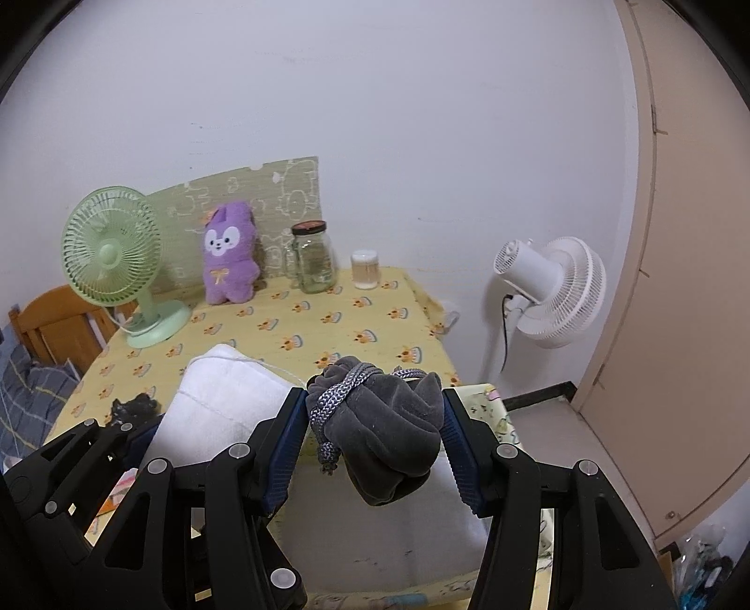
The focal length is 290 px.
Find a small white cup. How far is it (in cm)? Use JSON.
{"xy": [364, 269], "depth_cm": 57.4}
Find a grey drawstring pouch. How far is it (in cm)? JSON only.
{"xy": [389, 437], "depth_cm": 9.0}
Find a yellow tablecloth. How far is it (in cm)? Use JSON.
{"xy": [299, 329], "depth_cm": 47.7}
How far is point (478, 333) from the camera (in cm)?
85.5
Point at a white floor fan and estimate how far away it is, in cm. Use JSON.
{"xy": [553, 286], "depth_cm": 56.2}
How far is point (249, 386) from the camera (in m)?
0.121
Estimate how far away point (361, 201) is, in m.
0.614
